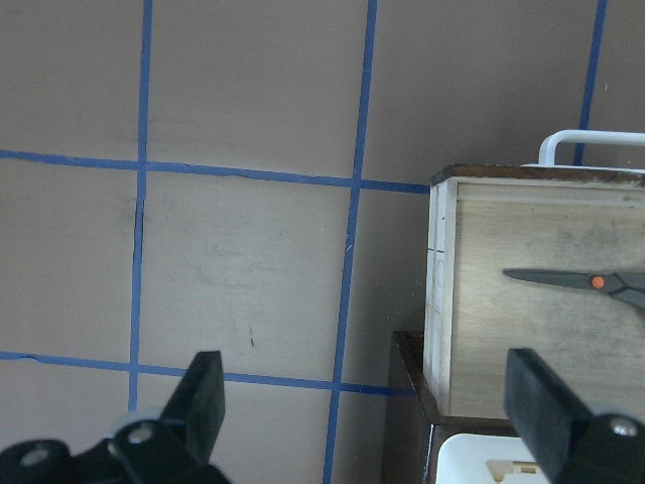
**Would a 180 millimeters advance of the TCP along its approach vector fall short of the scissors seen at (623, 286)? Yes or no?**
Yes.

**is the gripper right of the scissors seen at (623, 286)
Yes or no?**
No.

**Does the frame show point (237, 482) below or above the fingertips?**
Below.

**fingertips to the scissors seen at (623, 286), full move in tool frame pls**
236 millimeters to the right; 52 millimeters down; 247 millimeters forward.

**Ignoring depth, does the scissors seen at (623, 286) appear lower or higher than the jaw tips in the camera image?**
Higher.

